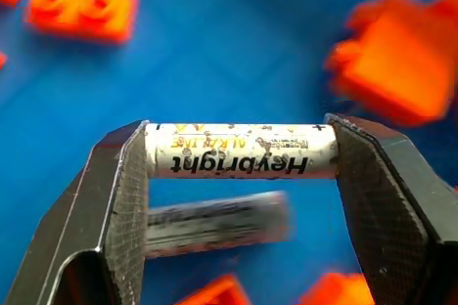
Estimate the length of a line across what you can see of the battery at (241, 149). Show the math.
True span ≈ 1.4 cm
Endpoints: (241, 125), (241, 178)
Apparent span = 178 − 125 = 53 px
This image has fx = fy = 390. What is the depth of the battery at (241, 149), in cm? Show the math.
Depth = focal length × true span / apparent span = 390 × 1.4 / 53 = 10.3 cm
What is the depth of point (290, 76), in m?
0.13
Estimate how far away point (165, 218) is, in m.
0.11
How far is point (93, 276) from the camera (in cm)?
6.1
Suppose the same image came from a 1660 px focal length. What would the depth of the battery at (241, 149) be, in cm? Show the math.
Depth = focal length × true span / apparent span = 1660 × 1.4 / 53 = 43.8 cm
